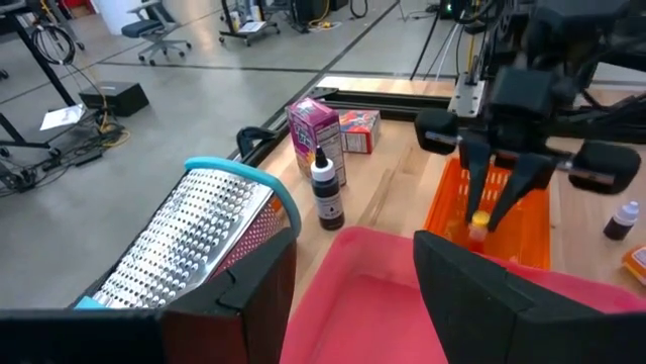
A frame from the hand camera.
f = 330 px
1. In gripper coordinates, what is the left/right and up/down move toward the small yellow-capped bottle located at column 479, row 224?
0.131 metres to the right, 0.081 metres down
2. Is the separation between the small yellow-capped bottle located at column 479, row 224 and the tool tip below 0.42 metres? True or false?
true
